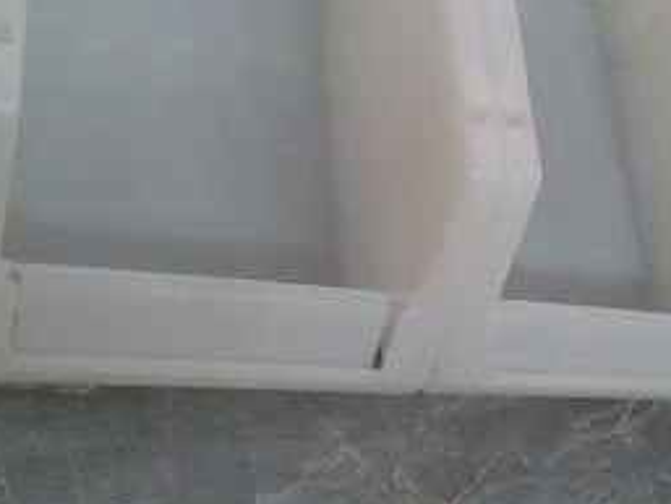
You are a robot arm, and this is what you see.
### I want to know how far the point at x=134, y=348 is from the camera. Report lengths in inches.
Approximately 9.5 in.

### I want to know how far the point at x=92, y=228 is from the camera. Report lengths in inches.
Approximately 11.2 in.

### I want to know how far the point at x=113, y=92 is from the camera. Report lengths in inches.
Approximately 11.8 in.

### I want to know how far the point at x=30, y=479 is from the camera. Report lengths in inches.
Approximately 10.0 in.

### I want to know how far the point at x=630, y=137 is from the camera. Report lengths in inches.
Approximately 14.9 in.

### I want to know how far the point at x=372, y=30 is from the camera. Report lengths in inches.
Approximately 12.0 in.

